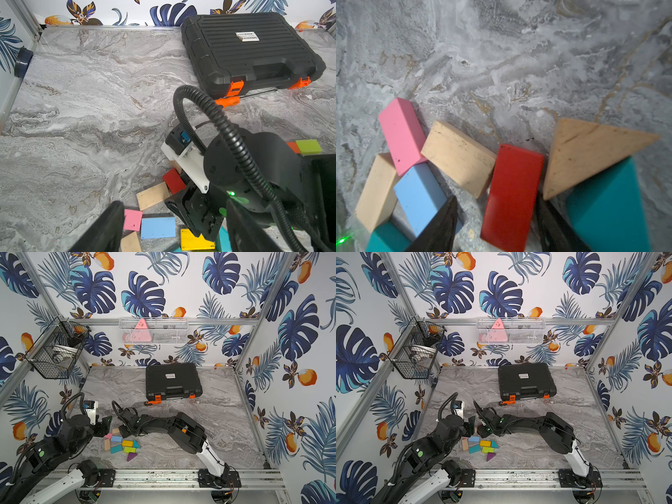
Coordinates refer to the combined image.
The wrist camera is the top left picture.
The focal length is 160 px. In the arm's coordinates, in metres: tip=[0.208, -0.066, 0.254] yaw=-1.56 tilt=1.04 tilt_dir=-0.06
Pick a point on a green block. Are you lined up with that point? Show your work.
Green block: at (308, 146)
Spot straight below the gripper: (160, 222)
Offset right in the picture ≈ 0.351 m
Offset up in the picture ≈ 0.146 m
Picture right, in the arm's axes = (cos(yaw), sin(yaw)) = (cos(-1.56), sin(-1.56)) = (0.011, -1.000)
Picture up, in the arm's axes = (-sin(yaw), cos(yaw)) = (1.000, 0.011)
Move = offset right · picture right + offset up · picture up = 0.351 · (0.011, -1.000) + 0.146 · (1.000, 0.011) = (0.150, -0.349) m
Target = tip + move = (0.208, -0.066) + (0.150, -0.349) = (0.358, -0.415) m
Length of the move = √(0.150² + (-0.349)²) = 0.380 m
Lined up (within 0.02 m)? 0.380 ≥ 0.02, so no
